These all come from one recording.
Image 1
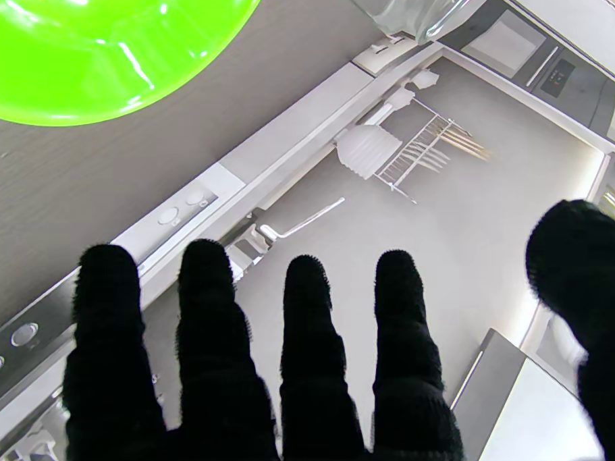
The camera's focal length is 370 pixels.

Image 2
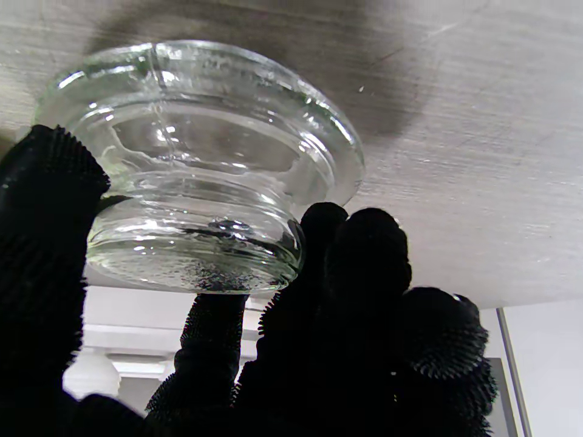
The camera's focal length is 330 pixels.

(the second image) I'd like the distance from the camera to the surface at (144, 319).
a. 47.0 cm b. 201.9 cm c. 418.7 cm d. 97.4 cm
a. 47.0 cm
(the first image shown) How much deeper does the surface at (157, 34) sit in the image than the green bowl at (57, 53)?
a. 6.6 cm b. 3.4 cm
b. 3.4 cm
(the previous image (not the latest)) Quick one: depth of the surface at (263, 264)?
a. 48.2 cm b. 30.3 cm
a. 48.2 cm
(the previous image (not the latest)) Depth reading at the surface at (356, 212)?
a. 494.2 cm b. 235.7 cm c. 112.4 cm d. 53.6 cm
d. 53.6 cm
